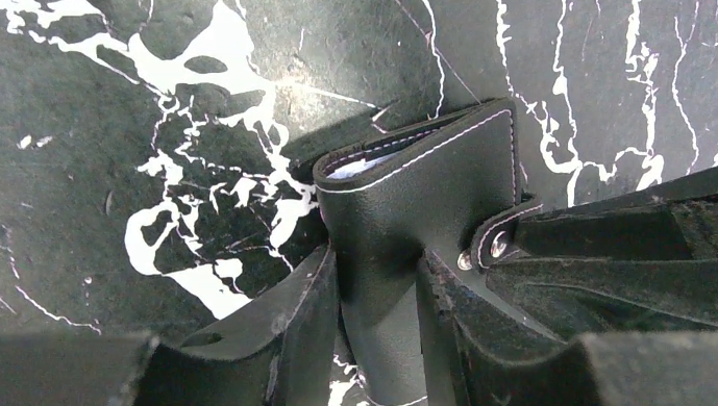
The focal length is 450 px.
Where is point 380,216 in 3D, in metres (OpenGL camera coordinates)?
(0.007, -0.004, -0.132)

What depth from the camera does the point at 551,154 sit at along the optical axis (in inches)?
7.07

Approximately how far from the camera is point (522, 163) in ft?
0.573

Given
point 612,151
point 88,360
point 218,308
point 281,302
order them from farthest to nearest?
point 612,151, point 218,308, point 281,302, point 88,360

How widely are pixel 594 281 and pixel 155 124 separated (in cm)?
11.6

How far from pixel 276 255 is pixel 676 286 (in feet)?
0.351

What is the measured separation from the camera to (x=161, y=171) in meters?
0.119

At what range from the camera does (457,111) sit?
0.149m

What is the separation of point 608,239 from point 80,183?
0.146 metres

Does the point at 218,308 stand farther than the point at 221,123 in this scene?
Yes

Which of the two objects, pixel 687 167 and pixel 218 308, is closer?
pixel 218 308

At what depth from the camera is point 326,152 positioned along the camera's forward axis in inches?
5.37

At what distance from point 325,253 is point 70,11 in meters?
0.085

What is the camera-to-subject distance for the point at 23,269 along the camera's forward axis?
11.4cm

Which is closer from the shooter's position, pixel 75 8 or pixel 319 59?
pixel 75 8

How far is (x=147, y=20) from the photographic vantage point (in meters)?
0.104

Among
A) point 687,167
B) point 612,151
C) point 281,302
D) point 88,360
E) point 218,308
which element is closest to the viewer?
point 88,360

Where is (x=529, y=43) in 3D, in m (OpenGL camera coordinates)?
(0.059, 0.055, -0.152)

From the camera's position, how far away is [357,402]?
0.189 m

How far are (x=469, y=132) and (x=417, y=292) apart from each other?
5.2cm

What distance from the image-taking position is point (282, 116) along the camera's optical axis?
0.126 metres

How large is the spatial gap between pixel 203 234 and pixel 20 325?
5.0 centimetres

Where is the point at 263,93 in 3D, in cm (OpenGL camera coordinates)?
(-2.5, 2.9, -12.2)
